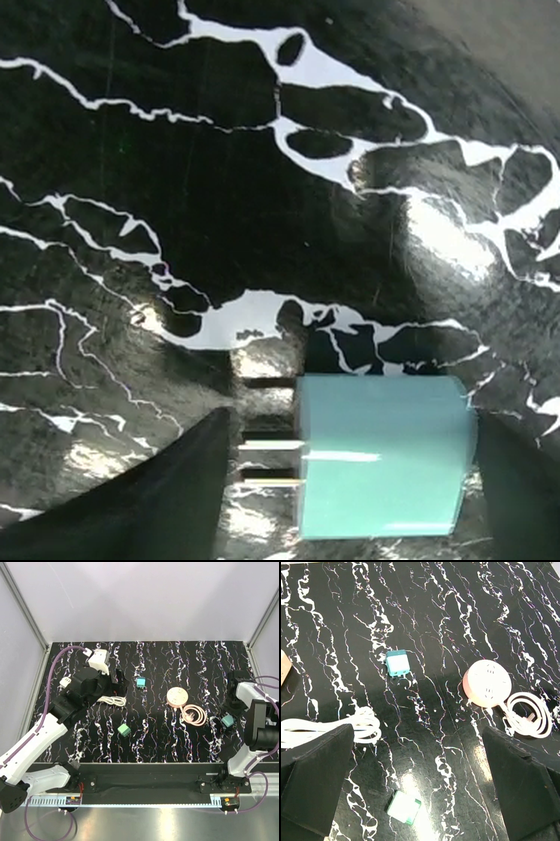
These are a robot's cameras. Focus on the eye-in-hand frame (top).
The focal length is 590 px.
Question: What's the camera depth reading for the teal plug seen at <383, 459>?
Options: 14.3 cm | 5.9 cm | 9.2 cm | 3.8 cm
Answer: 14.3 cm

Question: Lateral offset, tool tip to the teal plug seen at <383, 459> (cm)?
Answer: Right by 0.8 cm

